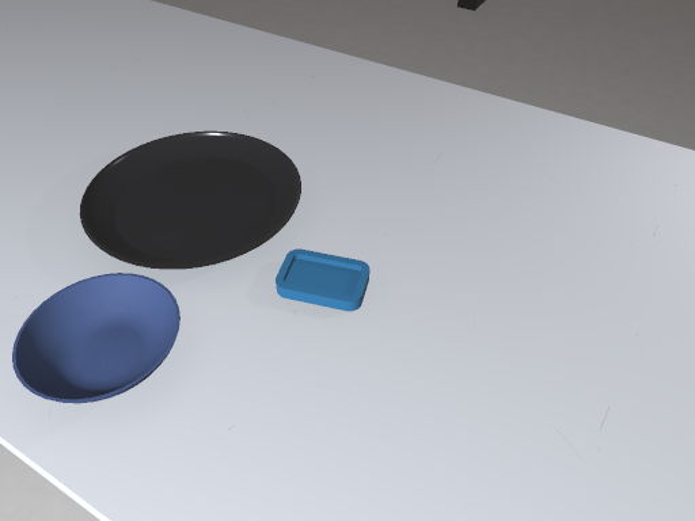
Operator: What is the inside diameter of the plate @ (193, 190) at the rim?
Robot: roughly 27 centimeters
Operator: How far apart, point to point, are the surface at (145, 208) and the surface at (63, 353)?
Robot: roughly 22 centimeters
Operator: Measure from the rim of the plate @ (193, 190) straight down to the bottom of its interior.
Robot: roughly 2 centimeters
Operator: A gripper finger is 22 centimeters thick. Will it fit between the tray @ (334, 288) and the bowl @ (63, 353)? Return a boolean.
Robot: false
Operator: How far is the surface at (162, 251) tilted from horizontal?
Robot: roughly 3°
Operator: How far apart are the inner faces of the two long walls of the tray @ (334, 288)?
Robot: roughly 5 centimeters
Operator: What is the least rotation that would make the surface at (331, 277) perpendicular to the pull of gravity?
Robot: roughly 0°
